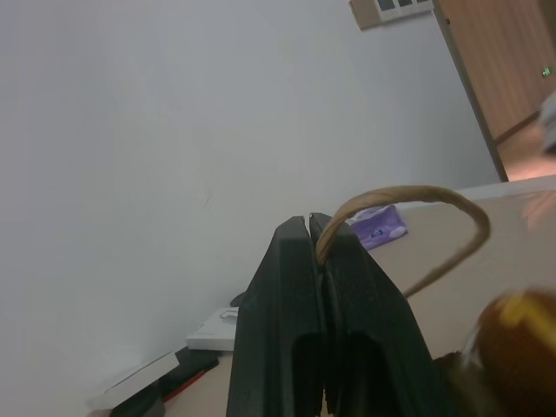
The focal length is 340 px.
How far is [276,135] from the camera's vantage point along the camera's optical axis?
784 millimetres

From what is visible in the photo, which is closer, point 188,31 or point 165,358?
point 165,358

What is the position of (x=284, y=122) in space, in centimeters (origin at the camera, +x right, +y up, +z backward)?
(1.5, 20.1, -79.4)

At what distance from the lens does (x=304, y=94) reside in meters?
0.820

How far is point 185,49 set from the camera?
75.0 centimetres

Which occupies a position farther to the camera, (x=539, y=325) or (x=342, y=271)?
(x=539, y=325)

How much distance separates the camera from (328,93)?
847 millimetres

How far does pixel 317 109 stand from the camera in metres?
0.829

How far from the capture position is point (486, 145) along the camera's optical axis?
44.48 inches

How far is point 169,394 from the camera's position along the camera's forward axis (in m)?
0.490

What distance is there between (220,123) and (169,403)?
534mm

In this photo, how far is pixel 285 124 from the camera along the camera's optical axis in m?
0.794

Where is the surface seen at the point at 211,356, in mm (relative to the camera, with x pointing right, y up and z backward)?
(-102, -227, -527)

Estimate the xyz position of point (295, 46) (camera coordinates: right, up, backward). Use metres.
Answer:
(0.043, 0.395, -0.824)

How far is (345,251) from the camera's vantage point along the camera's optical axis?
6.9 centimetres

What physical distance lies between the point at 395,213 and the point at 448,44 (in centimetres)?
72.1

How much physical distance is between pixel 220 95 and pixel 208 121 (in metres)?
0.068

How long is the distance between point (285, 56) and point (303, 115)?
14.5cm

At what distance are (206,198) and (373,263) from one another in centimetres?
66.2

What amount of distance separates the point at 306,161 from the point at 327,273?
29.59 inches

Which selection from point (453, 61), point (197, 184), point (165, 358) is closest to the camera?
point (165, 358)

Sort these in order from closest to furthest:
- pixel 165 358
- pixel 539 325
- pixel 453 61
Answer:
pixel 539 325 < pixel 165 358 < pixel 453 61

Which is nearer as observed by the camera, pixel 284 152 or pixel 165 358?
pixel 165 358
